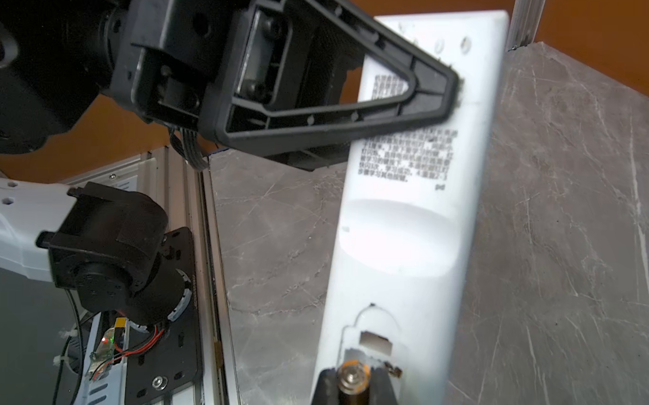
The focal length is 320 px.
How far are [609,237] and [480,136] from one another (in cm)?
37.1

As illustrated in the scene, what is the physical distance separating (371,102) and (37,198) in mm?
304

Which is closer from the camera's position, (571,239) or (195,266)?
(571,239)

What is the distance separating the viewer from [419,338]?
0.101 metres

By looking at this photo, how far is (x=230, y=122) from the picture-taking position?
118 mm

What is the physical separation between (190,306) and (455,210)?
363mm

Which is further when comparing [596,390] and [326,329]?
[596,390]

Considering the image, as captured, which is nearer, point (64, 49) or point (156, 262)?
point (64, 49)

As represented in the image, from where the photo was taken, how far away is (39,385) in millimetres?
369

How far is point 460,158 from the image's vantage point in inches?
3.89

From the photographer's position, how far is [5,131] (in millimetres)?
180

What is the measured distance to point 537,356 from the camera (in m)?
0.279

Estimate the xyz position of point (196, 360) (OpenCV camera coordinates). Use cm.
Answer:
(-12.6, 15.0, 34.2)

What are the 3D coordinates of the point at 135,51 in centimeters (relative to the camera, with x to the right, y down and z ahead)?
(-6.0, -4.6, 11.2)

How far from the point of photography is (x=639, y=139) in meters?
0.415

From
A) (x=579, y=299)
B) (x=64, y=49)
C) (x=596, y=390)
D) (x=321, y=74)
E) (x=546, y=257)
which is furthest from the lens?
(x=546, y=257)

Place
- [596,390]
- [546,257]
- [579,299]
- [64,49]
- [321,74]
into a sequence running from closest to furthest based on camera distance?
1. [321,74]
2. [64,49]
3. [596,390]
4. [579,299]
5. [546,257]

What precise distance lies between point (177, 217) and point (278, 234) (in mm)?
163

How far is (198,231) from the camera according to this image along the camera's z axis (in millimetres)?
470

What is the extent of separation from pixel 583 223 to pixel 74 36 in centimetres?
47.9

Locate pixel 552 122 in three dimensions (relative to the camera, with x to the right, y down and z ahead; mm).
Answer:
(366, -121, 472)

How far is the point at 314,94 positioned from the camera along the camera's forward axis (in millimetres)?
143

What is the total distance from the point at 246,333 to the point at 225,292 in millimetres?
59
